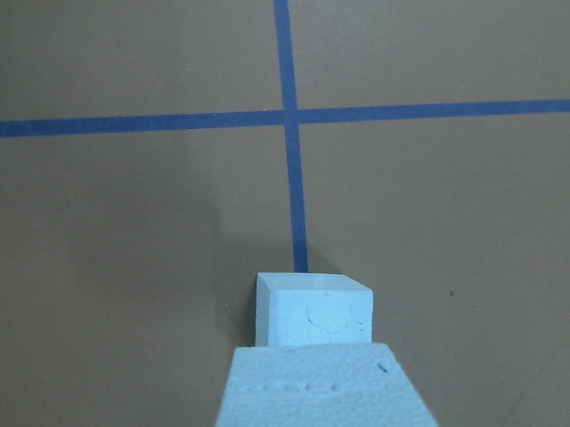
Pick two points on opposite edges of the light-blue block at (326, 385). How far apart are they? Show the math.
True span ≈ 5.7 cm
Edges: (226, 385), (411, 385)
Span in the image = 411 − 226 = 185 px
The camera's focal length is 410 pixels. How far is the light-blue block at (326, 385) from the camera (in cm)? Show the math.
Distance from the camera = focal length × true span / span in the image = 410 × 5.7 / 185 = 12.6 cm
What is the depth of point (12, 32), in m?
0.250
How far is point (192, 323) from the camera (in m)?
0.274
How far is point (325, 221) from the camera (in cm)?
28.7
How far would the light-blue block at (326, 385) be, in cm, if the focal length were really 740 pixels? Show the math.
Distance from the camera = focal length × true span / span in the image = 740 × 5.7 / 185 = 22.8 cm
